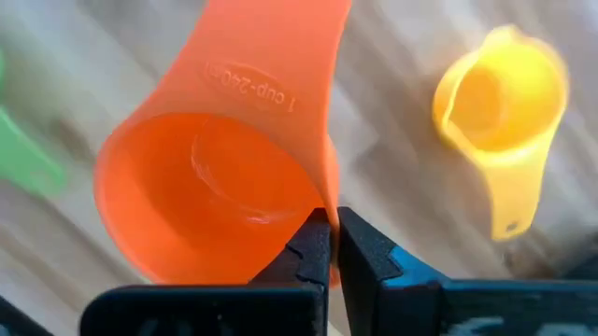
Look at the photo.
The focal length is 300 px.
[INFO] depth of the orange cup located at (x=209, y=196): 5.3 inches.
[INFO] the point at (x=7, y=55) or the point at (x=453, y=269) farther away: The point at (x=453, y=269).
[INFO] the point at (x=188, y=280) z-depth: 4.5 inches.
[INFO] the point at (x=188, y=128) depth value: 4.9 inches.
